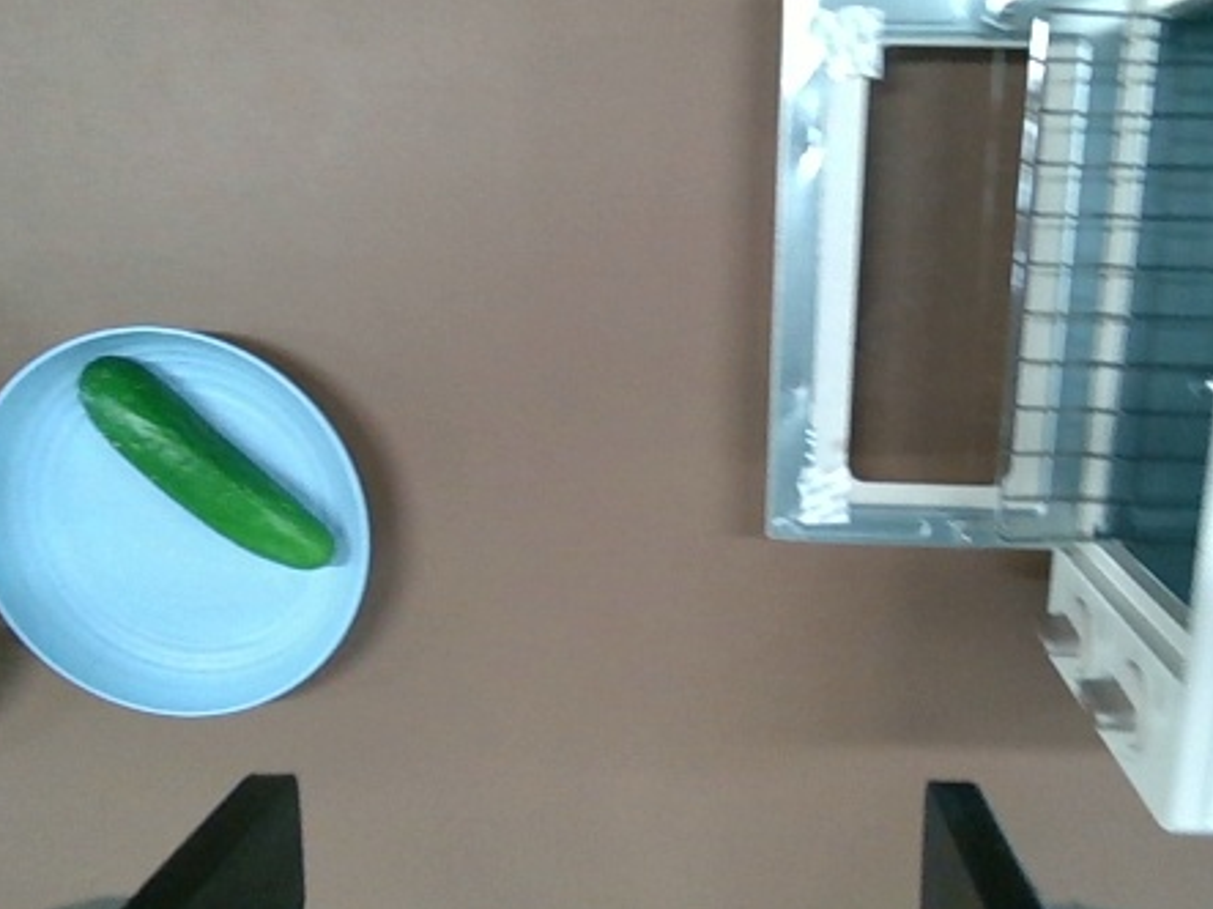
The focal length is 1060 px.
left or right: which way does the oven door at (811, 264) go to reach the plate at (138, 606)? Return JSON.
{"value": "left"}
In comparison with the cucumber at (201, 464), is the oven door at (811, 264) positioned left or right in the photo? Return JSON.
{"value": "right"}
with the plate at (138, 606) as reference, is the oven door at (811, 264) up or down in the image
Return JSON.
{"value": "up"}
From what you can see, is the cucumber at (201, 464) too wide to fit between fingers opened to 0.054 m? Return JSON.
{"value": false}
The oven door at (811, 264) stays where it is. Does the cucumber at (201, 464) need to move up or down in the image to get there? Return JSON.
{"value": "up"}
